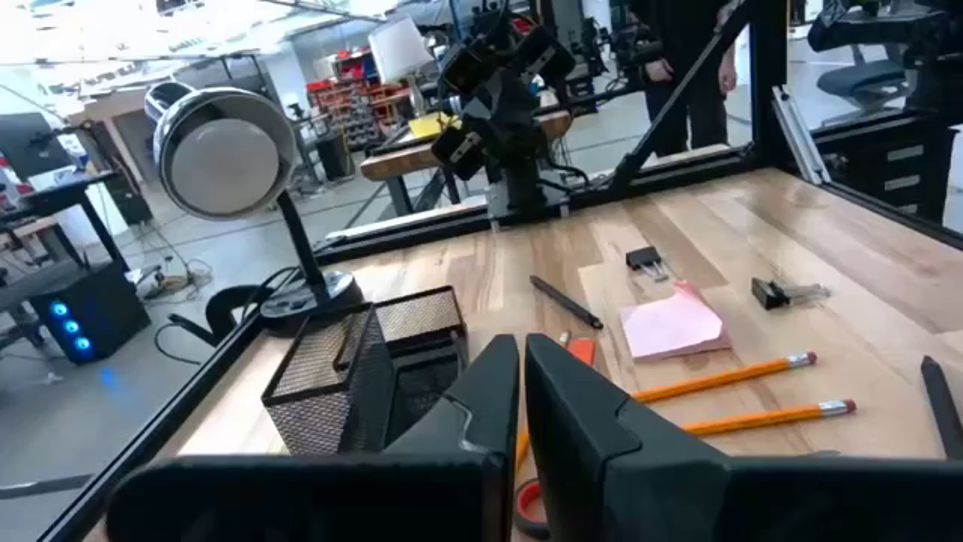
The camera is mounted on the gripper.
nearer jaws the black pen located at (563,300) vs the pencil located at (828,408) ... The pencil
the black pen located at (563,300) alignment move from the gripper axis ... Right: 2.6 inches; down: 5.3 inches
